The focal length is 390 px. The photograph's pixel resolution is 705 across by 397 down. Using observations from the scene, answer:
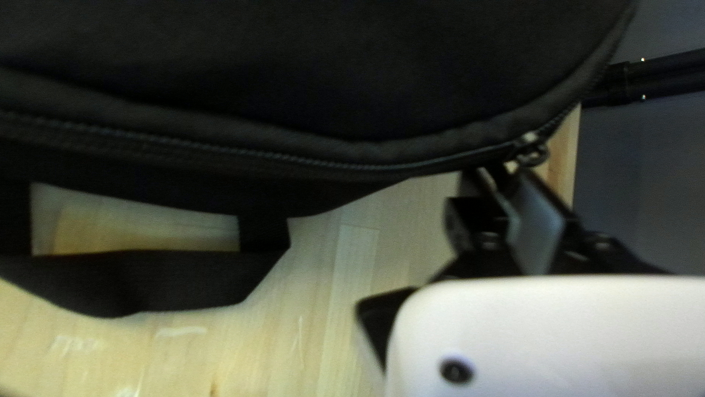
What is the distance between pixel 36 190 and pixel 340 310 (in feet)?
0.484

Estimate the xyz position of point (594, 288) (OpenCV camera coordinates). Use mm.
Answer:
(56, 21, 87)

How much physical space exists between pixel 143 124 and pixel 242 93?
0.021 m

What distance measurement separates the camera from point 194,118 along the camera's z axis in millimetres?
82

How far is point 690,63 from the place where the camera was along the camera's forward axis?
0.388 metres

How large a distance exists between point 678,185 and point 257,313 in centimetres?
43.1

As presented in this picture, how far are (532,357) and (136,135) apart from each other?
87 millimetres

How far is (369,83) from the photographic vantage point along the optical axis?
3.65 inches

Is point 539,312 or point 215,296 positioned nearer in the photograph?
point 539,312

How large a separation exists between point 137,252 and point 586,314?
14.7cm

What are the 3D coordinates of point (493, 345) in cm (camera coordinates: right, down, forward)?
(2.8, 2.9, 7.3)

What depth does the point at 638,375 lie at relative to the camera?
62mm

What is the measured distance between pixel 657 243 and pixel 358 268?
35.2cm

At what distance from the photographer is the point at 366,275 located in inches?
8.80

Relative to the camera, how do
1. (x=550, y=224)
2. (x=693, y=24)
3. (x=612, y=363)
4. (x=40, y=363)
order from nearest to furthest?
(x=612, y=363) → (x=550, y=224) → (x=40, y=363) → (x=693, y=24)

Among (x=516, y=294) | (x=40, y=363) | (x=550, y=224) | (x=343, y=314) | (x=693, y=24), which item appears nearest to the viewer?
(x=516, y=294)

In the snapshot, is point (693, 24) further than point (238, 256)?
Yes

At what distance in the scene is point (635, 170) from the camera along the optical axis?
0.417 metres

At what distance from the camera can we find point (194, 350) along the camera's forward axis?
0.172 m

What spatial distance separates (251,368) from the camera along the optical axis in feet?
0.612

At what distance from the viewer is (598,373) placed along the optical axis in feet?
0.206

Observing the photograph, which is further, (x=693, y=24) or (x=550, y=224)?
(x=693, y=24)

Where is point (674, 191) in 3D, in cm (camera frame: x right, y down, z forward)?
(33.2, -0.1, 38.8)
